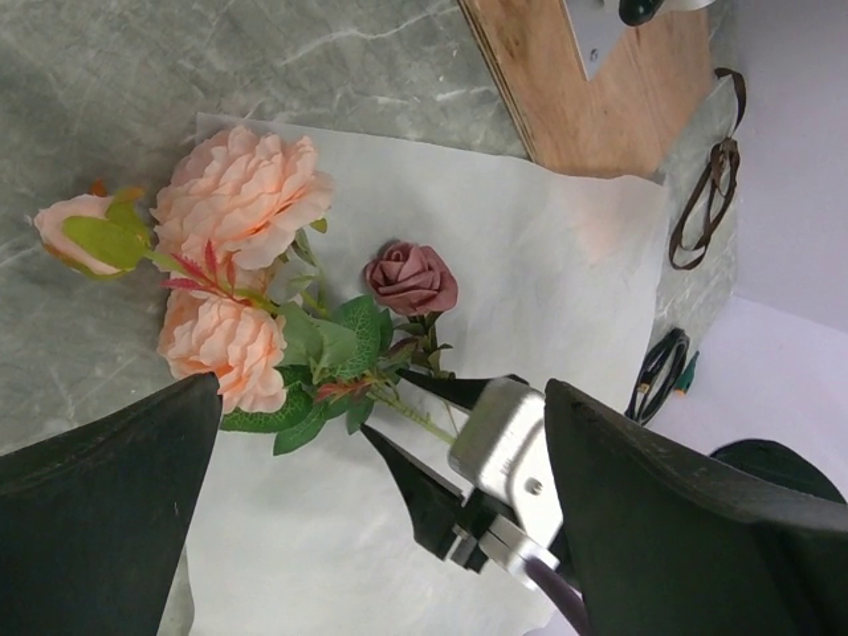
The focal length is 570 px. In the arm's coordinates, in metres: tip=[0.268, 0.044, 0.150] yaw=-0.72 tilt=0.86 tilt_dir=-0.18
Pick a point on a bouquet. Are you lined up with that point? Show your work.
Bouquet: at (304, 358)
Going straight down, the gripper lands at: (207, 283)
Error right in the image ~ 0.044 m
Error up in the image ~ -0.055 m
Image right, in the arm's axes = (cos(yaw), sin(yaw)) = (cos(-0.72), sin(-0.72)) = (0.752, -0.659)
Image up, in the arm's axes = (-sin(yaw), cos(yaw)) = (0.659, 0.752)
Move = error right * image right + error up * image up = 0.044 * (0.752, -0.659) + (-0.055) * (0.659, 0.752) = (-0.003, -0.070) m
Target = tip + move = (0.268, 0.044) + (-0.003, -0.070) = (0.265, -0.026) m
Distance to move = sqrt((-0.003)**2 + (-0.070)**2) = 0.070 m
Lined up (within 0.02 m)? 0.070 >= 0.02, so no
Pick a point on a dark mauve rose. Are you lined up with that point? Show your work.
Dark mauve rose: at (410, 278)
Going straight down, the gripper lands at: (207, 283)
Error right in the image ~ 0.125 m
Error up in the image ~ -0.043 m
Image right, in the arm's axes = (cos(yaw), sin(yaw)) = (cos(-0.72), sin(-0.72)) = (0.752, -0.659)
Image up, in the arm's axes = (-sin(yaw), cos(yaw)) = (0.659, 0.752)
Move = error right * image right + error up * image up = 0.125 * (0.752, -0.659) + (-0.043) * (0.659, 0.752) = (0.066, -0.115) m
Target = tip + move = (0.268, 0.044) + (0.066, -0.115) = (0.334, -0.071) m
Distance to move = sqrt(0.066**2 + (-0.115)**2) = 0.133 m
Lined up (within 0.02 m)? 0.133 >= 0.02, so no
